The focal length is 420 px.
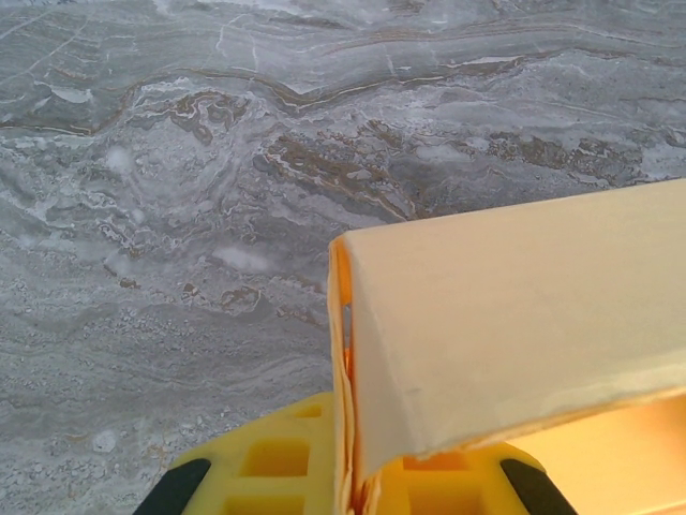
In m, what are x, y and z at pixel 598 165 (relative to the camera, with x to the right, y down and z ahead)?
(0.185, -0.068, 0.308)

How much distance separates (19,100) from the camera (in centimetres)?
28.8

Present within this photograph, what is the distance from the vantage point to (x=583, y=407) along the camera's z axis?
0.202 feet

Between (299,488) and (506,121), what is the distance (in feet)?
1.05

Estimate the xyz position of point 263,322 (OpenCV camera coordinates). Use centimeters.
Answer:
(-4.7, 3.6, 23.5)

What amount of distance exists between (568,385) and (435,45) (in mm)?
351

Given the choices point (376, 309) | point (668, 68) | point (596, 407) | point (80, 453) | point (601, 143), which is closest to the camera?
point (596, 407)

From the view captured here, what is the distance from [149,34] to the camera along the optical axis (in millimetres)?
328

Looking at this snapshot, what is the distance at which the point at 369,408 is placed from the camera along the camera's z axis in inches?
2.91

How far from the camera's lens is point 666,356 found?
6.6 centimetres

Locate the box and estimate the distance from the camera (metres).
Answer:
(515, 322), 0.076 metres

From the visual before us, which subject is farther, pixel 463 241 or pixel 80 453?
pixel 80 453

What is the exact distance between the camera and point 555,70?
351 millimetres

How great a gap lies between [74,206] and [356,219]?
0.17m

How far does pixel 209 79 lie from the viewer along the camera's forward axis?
31.2 centimetres

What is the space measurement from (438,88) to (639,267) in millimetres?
279

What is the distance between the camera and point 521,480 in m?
0.06
